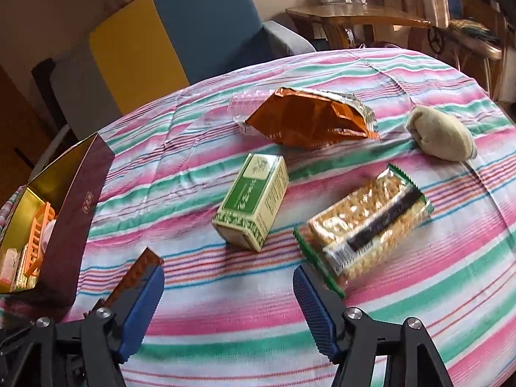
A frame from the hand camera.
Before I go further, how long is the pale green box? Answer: About 75 millimetres
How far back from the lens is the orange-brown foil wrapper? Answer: About 177 millimetres
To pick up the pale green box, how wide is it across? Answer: About 39 millimetres
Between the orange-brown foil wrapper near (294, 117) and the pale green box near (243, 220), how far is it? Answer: About 101 millimetres
